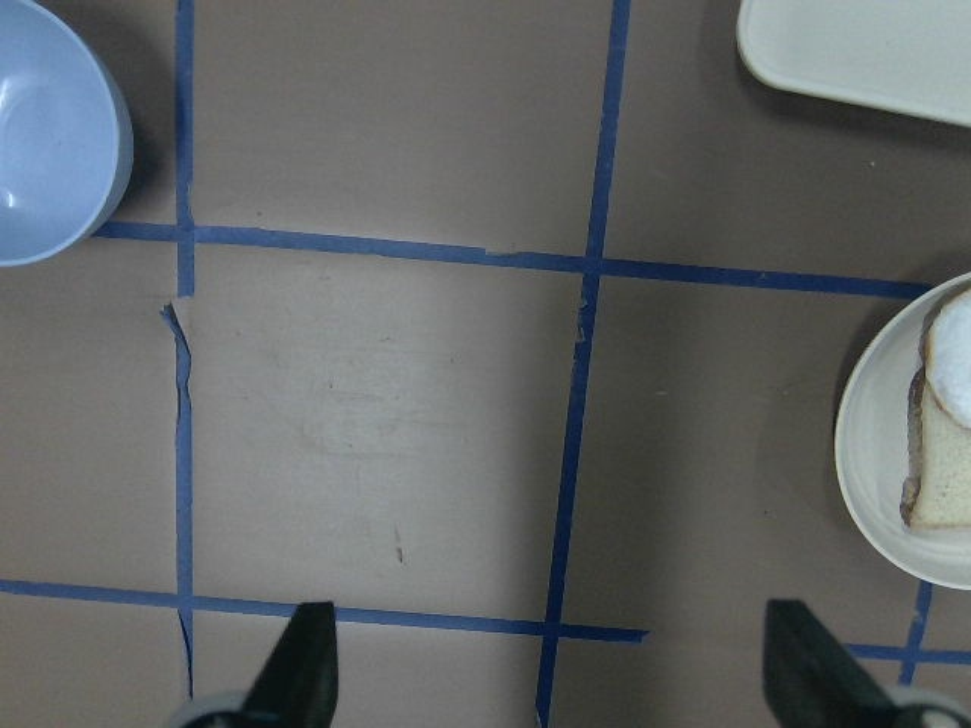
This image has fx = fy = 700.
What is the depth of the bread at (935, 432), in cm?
43.6
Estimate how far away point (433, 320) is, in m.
0.422
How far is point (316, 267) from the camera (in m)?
0.416
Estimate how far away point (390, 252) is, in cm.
41.4
